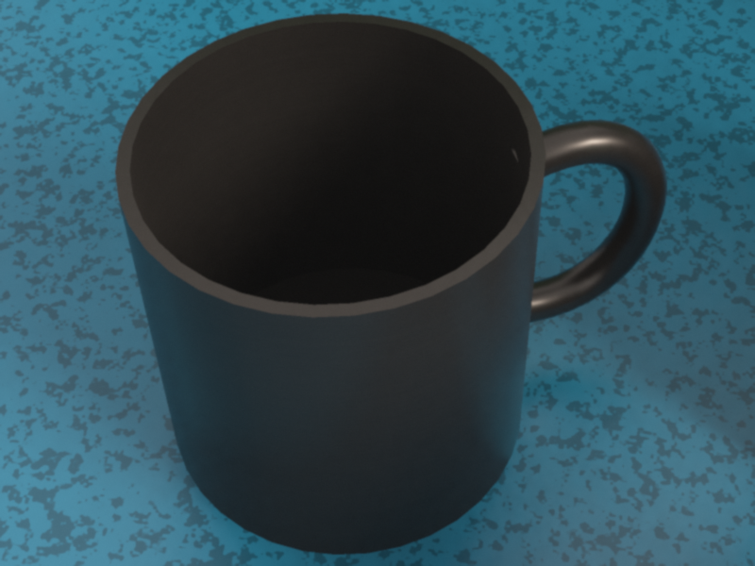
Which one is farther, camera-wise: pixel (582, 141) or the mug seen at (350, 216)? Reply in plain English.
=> When pixel (582, 141) and the mug seen at (350, 216) are compared by camera distance, the farther is the mug seen at (350, 216).
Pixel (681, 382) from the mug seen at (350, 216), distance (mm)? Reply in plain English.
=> The vector from pixel (681, 382) to the mug seen at (350, 216) has a length of 96 mm.
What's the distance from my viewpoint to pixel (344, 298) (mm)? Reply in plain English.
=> Pixel (344, 298) lies at roughly 376 mm from the camera.
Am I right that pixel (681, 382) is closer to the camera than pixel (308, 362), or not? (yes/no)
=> No
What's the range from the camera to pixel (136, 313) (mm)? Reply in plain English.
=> The estimated depth of pixel (136, 313) from the camera is 380 mm.
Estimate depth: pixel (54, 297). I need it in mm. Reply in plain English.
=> The camera depth at pixel (54, 297) is 384 mm.
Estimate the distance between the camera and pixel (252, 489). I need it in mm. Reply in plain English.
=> Relative to the camera, pixel (252, 489) sits at a depth of 318 mm.
